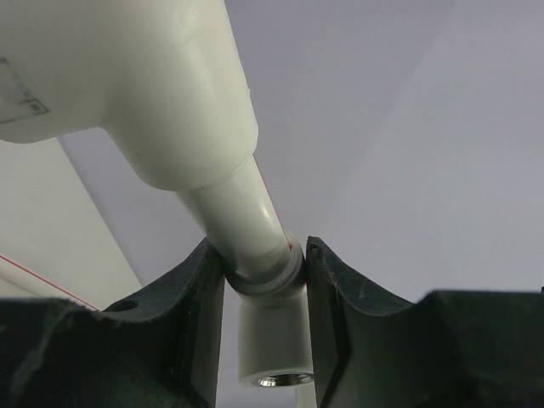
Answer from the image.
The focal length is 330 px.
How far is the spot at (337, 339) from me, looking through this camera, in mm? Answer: Around 73 mm.
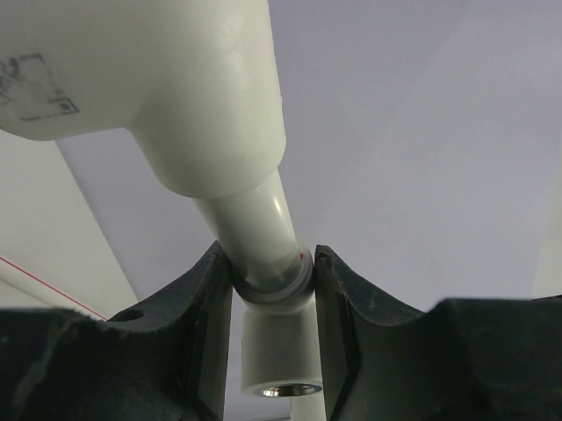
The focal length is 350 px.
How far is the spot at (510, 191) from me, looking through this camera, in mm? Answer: Around 704 mm.
